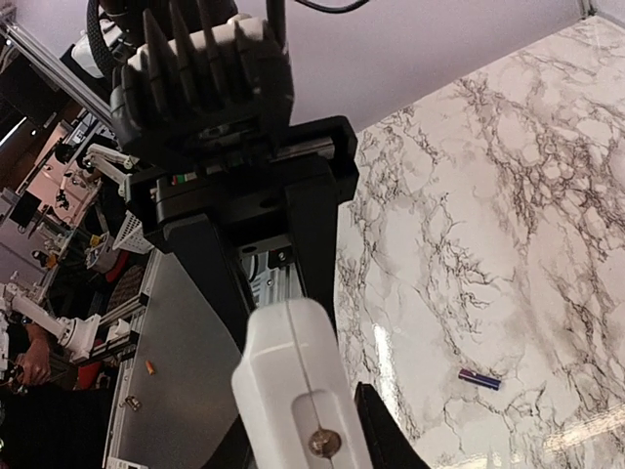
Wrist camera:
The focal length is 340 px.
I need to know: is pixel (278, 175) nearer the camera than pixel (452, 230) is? Yes.
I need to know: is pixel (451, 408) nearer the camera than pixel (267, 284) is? Yes.
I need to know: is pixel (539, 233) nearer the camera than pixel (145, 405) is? Yes.
